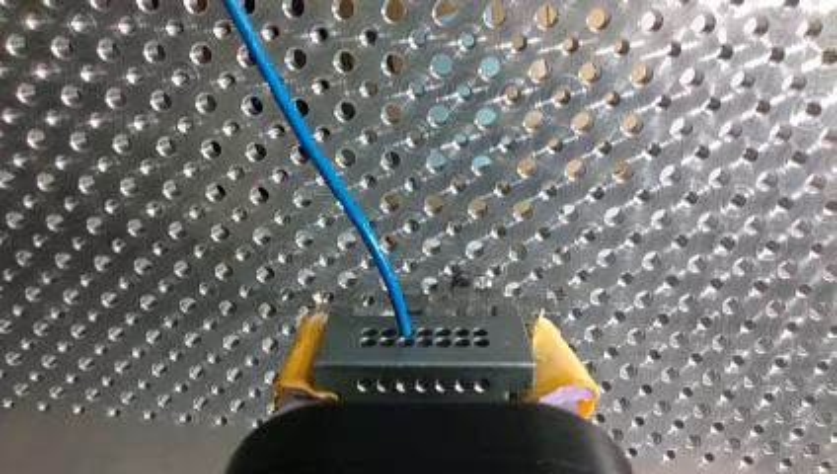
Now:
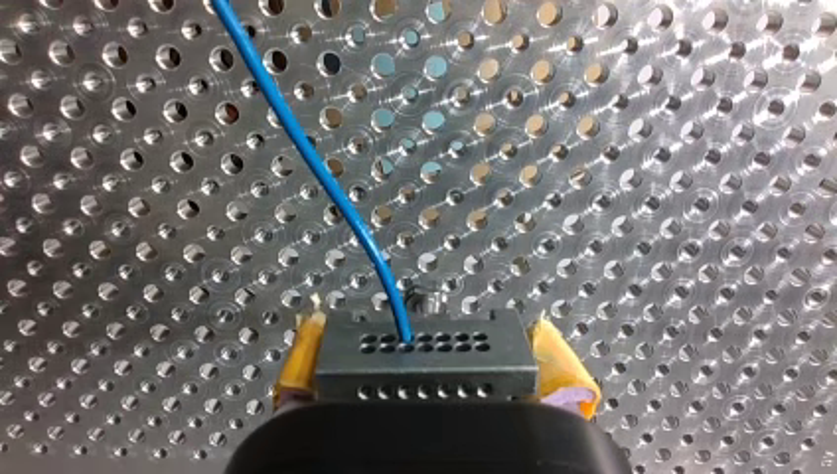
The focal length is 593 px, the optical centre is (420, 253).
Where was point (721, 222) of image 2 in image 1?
[757, 217]
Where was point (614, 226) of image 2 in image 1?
[654, 219]
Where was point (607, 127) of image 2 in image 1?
[649, 125]
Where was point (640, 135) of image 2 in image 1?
[681, 133]
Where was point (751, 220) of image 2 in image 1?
[785, 216]
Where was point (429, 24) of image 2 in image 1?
[485, 27]
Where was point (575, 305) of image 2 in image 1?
[613, 293]
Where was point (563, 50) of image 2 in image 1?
[610, 52]
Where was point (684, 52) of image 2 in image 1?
[725, 56]
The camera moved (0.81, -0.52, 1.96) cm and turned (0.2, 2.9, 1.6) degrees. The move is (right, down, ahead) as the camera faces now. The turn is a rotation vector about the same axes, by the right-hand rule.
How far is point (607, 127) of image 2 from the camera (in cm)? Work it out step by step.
Match in image 1: (649, 125)
Lens distortion: small
With the camera's turn undone = (649, 125) rotated by (-0.2, -2.9, -1.6) degrees = (611, 124)
Disparity in x = 611 − 607 = 4 px, too small to triangulate
Depth by eye ≈ 23.4 cm
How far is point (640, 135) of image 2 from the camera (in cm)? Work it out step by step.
Match in image 1: (681, 133)
Lens distortion: small
With the camera's turn undone = (681, 133) rotated by (-0.2, -2.9, -1.6) degrees = (642, 131)
Disparity in y = 131 − 135 = -4 px, too small to triangulate
Depth by eye ≈ 23.5 cm
